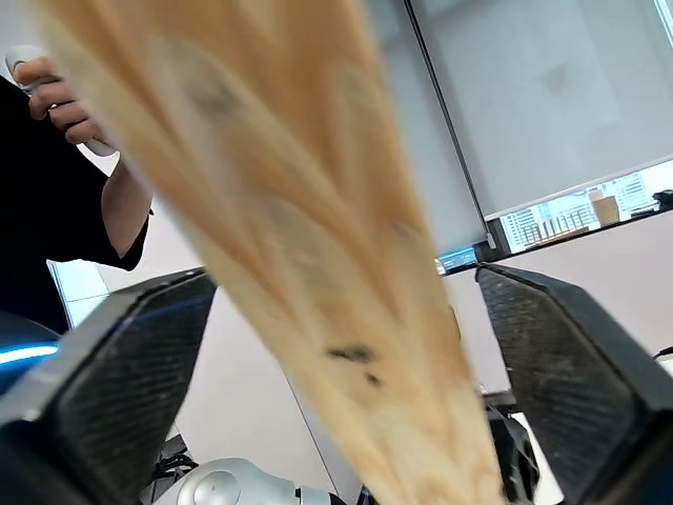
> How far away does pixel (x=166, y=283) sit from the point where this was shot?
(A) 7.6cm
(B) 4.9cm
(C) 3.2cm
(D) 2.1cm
(A) 7.6cm
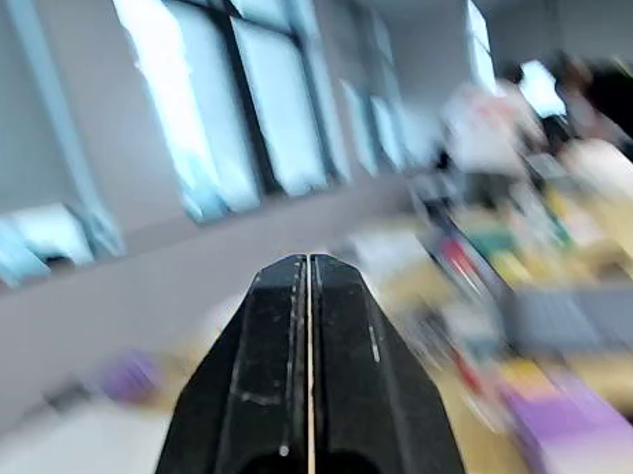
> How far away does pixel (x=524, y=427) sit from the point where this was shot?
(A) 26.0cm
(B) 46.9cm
(B) 46.9cm
